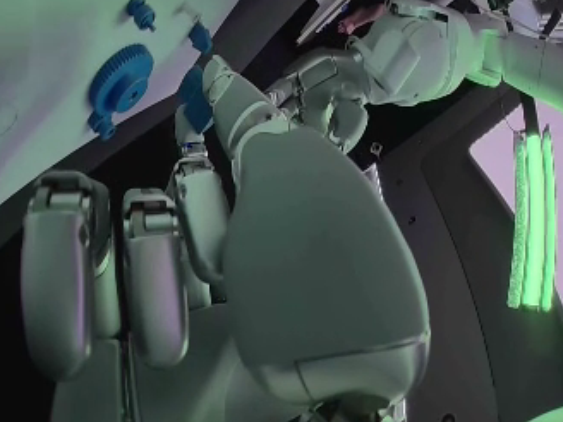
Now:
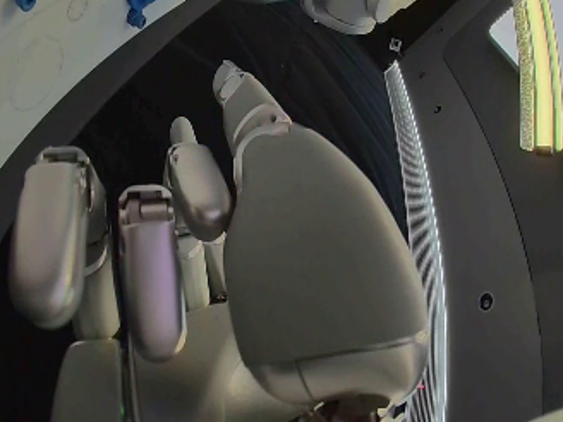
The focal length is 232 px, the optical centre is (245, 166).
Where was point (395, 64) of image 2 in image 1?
[374, 167]
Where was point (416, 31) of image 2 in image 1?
[397, 138]
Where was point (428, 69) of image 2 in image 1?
[405, 178]
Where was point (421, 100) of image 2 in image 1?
[396, 208]
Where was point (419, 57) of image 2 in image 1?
[398, 164]
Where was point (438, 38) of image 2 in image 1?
[418, 148]
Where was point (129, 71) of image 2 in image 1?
[92, 164]
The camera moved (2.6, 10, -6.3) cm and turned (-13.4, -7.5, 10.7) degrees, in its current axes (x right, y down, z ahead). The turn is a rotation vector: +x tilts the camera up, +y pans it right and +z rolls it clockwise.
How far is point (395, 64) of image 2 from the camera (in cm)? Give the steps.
Match in image 1: (374, 167)
Lens distortion: too large to triangulate
Estimated depth: about 251.3 cm
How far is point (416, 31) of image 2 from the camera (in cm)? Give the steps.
Match in image 1: (397, 138)
Lens distortion: too large to triangulate
Estimated depth: about 231.0 cm
